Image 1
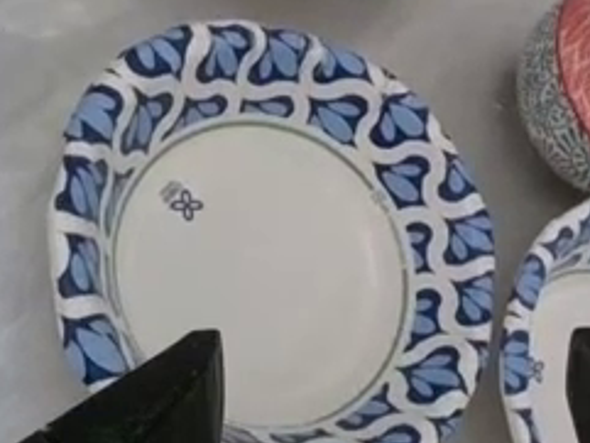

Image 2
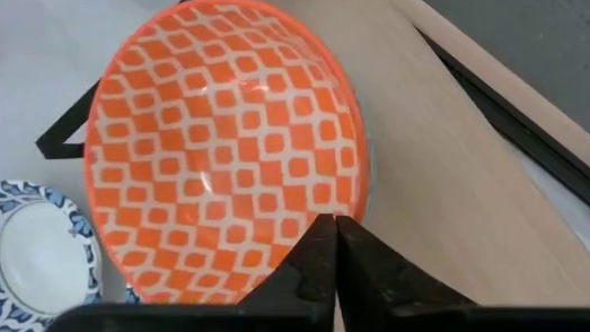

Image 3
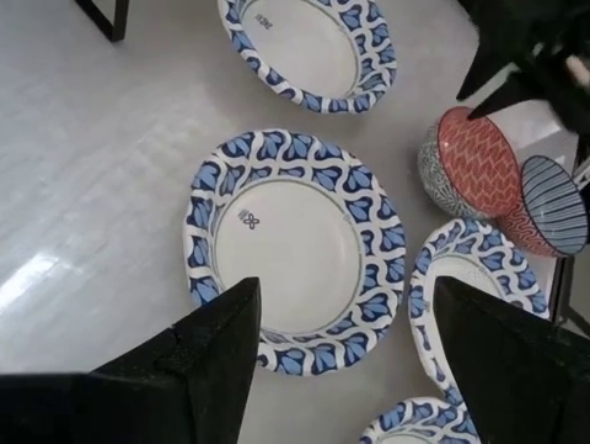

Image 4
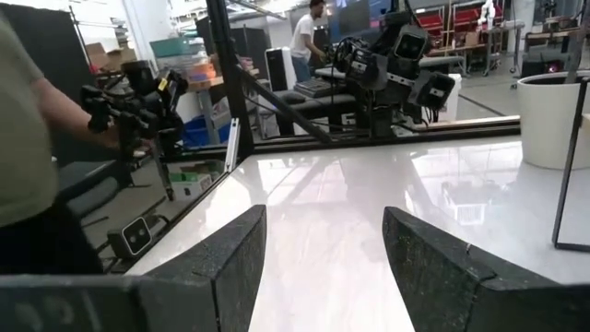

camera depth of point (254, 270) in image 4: 8.8 cm
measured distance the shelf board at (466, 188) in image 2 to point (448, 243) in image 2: 3.0 cm
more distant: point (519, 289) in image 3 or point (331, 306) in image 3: point (519, 289) in image 3
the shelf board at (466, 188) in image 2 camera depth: 18.9 cm
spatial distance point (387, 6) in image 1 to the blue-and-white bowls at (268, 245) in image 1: 15.6 cm
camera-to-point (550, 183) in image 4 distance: 44.5 cm
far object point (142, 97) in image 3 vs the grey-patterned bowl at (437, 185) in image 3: the grey-patterned bowl at (437, 185) in image 3
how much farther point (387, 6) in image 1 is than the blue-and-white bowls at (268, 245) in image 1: 7.6 cm
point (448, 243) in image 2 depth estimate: 19.2 cm
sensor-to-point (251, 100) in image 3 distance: 36.6 cm
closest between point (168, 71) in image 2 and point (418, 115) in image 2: point (168, 71) in image 2
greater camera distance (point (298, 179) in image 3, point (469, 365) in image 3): point (298, 179) in image 3
